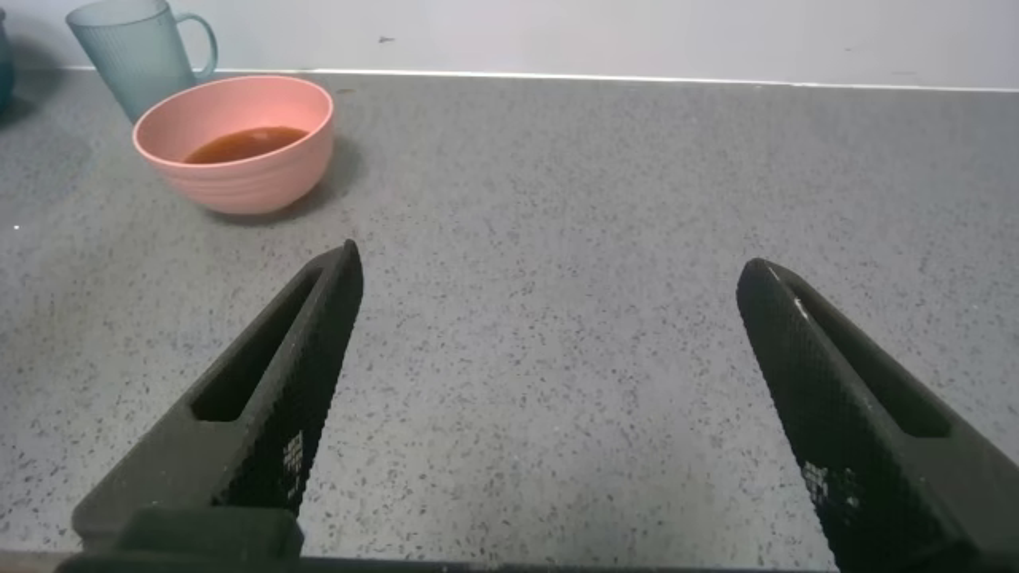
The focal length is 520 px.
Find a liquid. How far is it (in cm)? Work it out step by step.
Position in the image: (245, 144)
Edge pixels: (185, 159), (300, 130)
Apparent size = √((300 - 185)² + (159 - 130)²) = 119 px
True size ≈ 9.7 cm
Distance = focal length · true size / apparent size = 520 · 9.7 / 119 = 42.4 cm
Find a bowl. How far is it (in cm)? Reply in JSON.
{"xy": [249, 185], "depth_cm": 37.8}
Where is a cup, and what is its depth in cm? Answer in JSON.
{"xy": [124, 29], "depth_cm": 43.3}
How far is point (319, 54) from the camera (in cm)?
62.2
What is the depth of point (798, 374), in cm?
9.6
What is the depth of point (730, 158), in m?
0.50
